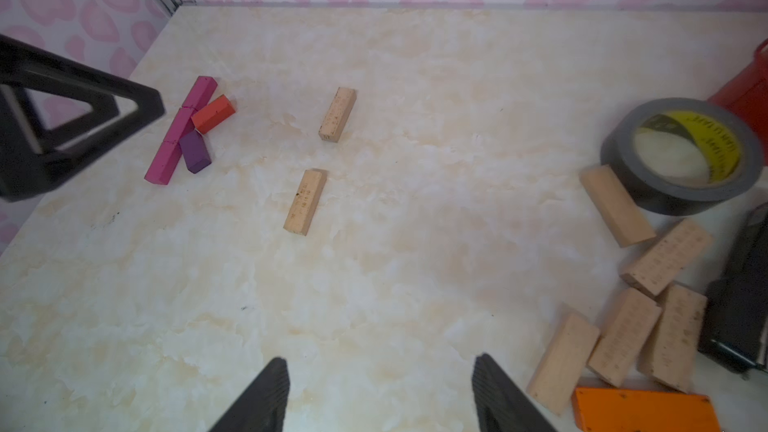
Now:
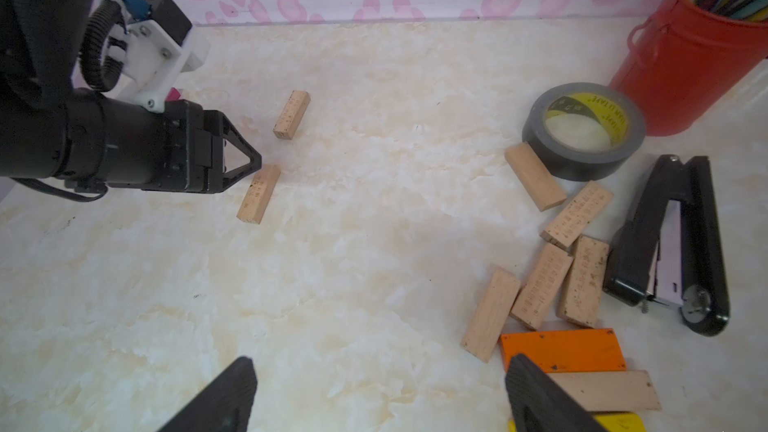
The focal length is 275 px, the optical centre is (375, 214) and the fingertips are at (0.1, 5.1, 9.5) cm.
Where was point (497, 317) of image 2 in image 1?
[571, 368]
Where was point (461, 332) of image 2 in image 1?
[527, 377]
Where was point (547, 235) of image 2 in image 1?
[631, 279]
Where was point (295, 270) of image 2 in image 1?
[344, 290]
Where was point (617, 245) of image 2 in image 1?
[718, 299]
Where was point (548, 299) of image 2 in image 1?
[631, 353]
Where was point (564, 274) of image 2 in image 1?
[651, 326]
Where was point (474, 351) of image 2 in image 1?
[545, 403]
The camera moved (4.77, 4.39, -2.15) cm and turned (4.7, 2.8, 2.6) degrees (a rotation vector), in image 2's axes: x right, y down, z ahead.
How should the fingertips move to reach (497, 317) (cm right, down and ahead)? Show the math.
Same point in image 1: (571, 368)
Lens distortion: small
With the camera's turn undone = (571, 368) rotated by (-4.7, -2.8, -2.6) degrees = (568, 384)
Disparity in x = 568 − 497 = 71 px
Pixels from centre = 568 − 375 = 193 px
Depth = (focal length × move right − pixels from centre × move ahead) / disparity = (275 × 4.77 − 193 × (-2.15)) / 71 = (1311.75 − (-414.95)) / 71 = 1726.7 / 71 = 24.3 cm
Right of the camera ≈ 10.7 cm
Down from the camera ≈ 8.4 cm
From the fingertips = (right, down, depth) − fingertips = (10.7, 8.4, 24.3) − (0.1, 5.1, 9.5) = (10.6, 3.3, 14.8) cm
Would the fingertips close on that exact spot? no
